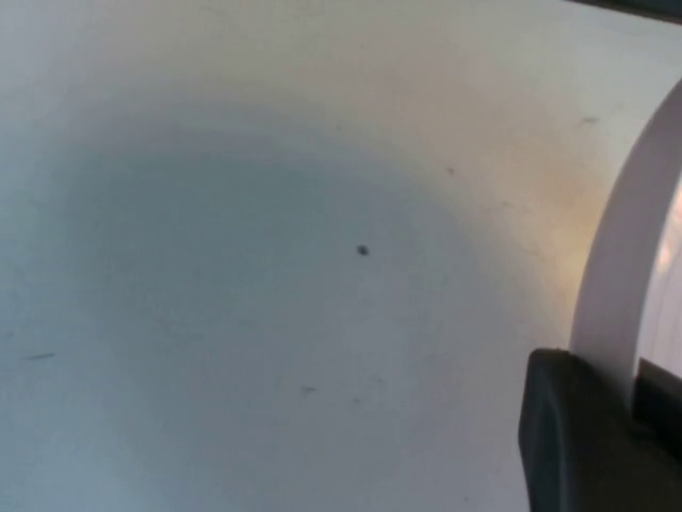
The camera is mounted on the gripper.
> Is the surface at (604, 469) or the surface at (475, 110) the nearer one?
surface at (604, 469)
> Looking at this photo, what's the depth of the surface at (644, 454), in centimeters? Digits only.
7.5
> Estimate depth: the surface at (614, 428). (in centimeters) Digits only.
8.2
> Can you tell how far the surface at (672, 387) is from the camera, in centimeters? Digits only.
9.5
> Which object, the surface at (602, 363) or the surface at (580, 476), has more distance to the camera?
surface at (602, 363)
